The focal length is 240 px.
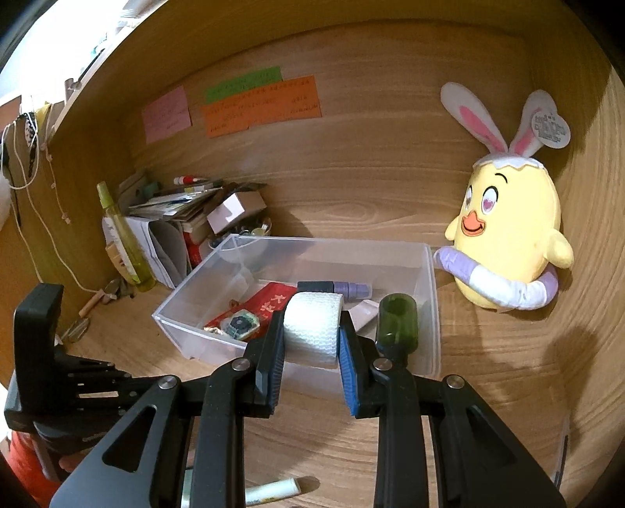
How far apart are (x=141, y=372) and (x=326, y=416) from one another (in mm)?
236

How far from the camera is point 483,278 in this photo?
0.587 feet

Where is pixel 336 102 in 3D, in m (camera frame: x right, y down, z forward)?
(0.038, -0.215, 0.279)

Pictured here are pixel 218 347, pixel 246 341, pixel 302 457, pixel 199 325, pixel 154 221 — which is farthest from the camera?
pixel 154 221

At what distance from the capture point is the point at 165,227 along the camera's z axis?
12.90 inches

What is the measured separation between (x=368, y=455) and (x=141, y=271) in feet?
1.47

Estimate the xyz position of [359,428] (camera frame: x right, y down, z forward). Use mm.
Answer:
(43, 143, 165)

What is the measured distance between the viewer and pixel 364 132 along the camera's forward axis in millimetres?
293

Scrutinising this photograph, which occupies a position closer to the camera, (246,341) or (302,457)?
(302,457)

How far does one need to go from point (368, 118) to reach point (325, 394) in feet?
1.08

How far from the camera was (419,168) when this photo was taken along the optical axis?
0.970 feet

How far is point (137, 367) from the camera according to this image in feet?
0.79

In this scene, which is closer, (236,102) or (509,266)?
(509,266)

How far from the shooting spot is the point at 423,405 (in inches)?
2.43

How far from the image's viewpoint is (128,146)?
0.41 m

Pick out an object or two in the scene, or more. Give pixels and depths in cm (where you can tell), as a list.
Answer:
- clear bin (429, 313)
- white tape roll (312, 330): 10.2 cm

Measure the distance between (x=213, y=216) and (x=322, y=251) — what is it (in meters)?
0.19

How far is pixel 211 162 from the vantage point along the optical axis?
391 mm
